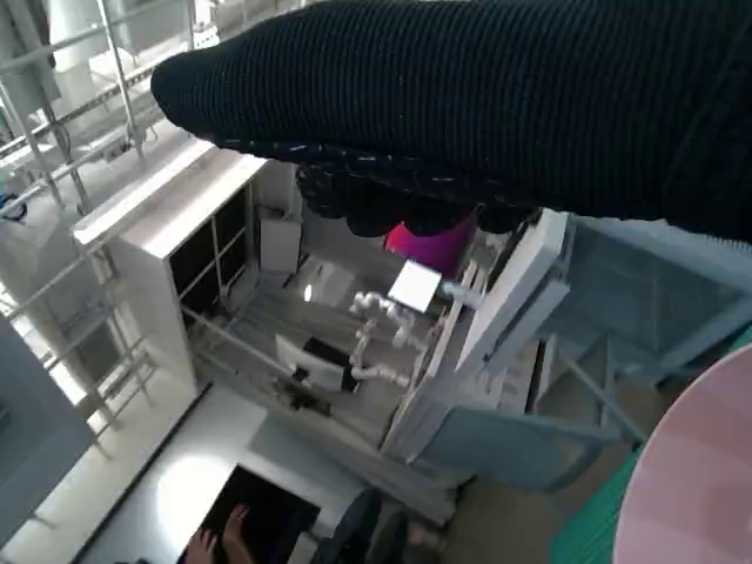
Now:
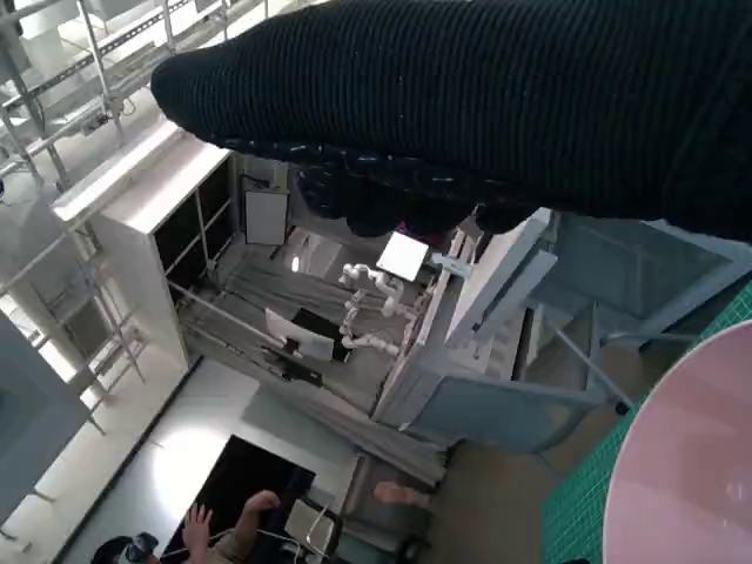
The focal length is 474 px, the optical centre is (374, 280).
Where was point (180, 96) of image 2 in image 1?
on the gripper
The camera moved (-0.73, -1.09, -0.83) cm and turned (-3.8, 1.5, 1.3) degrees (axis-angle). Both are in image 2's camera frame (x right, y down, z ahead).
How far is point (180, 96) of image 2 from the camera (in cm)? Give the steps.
In image 1: it moves with the camera, so can't triangulate
Depth ≈ 8.6 cm
